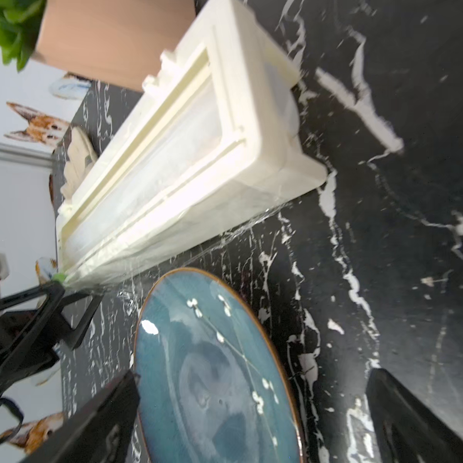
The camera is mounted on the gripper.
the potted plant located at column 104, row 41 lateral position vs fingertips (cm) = 12.8 left
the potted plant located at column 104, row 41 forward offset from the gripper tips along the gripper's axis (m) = 0.200
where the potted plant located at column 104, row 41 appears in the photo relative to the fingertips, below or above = above
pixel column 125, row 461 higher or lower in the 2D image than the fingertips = lower
